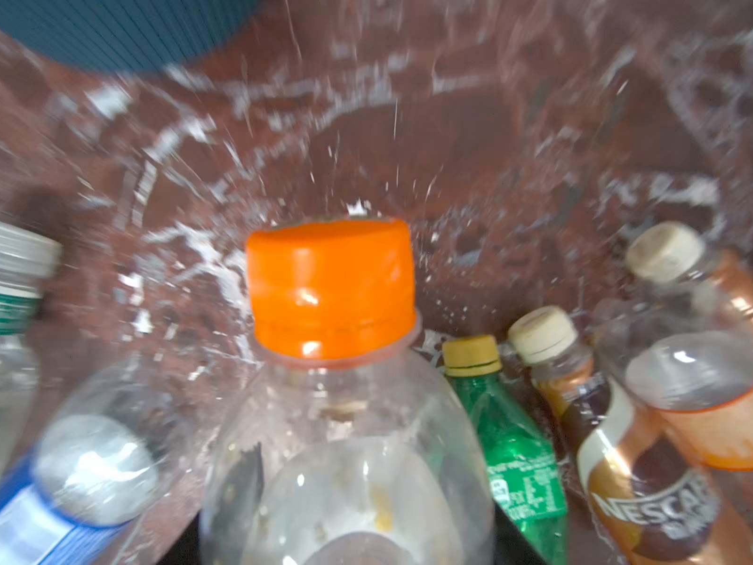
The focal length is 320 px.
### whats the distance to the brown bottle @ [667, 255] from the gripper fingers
The fingertips are 8.4in from the brown bottle @ [667, 255].

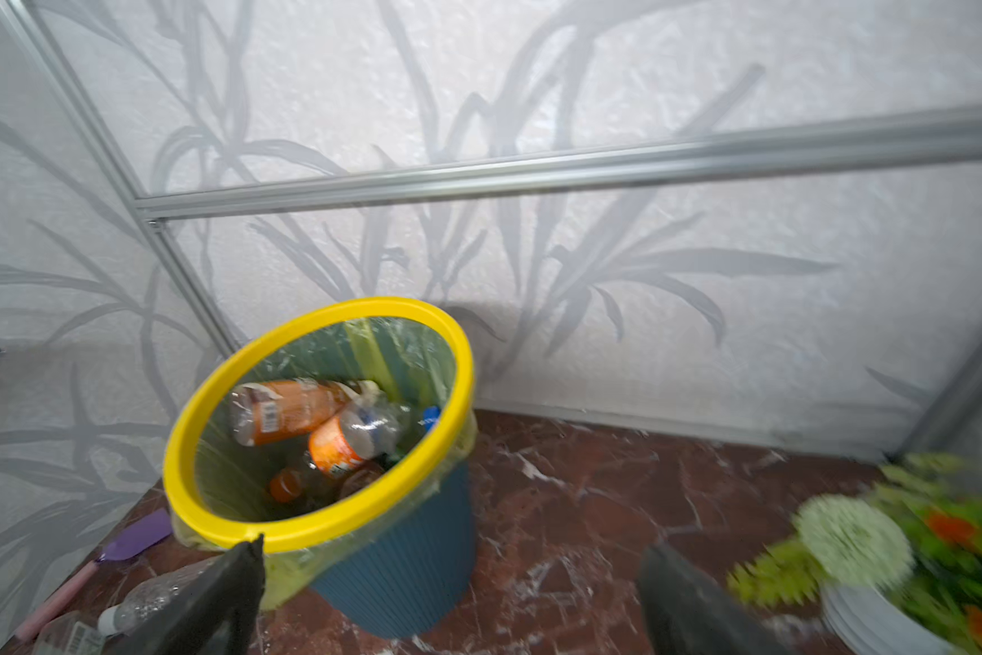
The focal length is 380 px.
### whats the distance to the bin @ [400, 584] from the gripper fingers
The fingertips are 12.3in from the bin @ [400, 584].

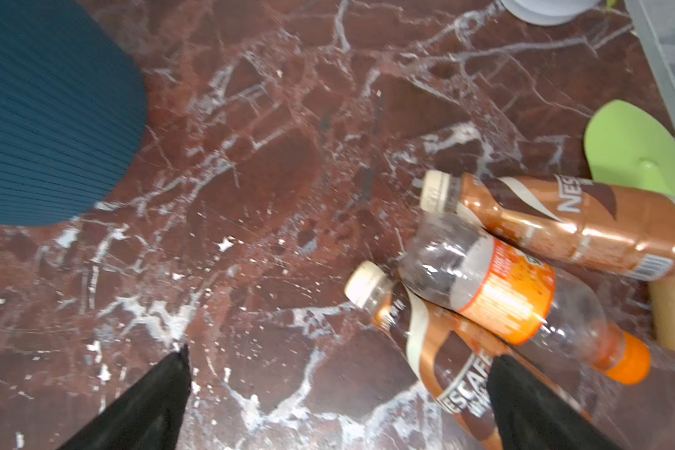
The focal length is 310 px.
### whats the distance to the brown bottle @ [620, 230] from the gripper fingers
The fingertips are 8.3in from the brown bottle @ [620, 230].

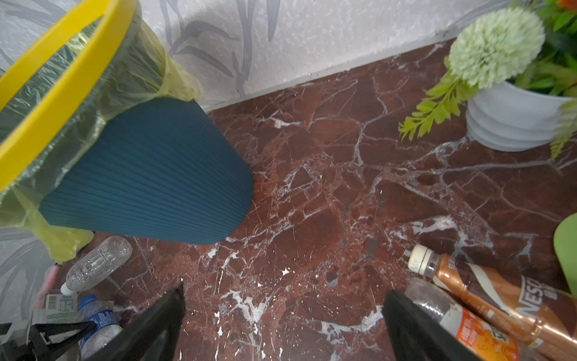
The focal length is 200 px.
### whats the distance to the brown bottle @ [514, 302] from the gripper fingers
The fingertips are 9.5in from the brown bottle @ [514, 302].

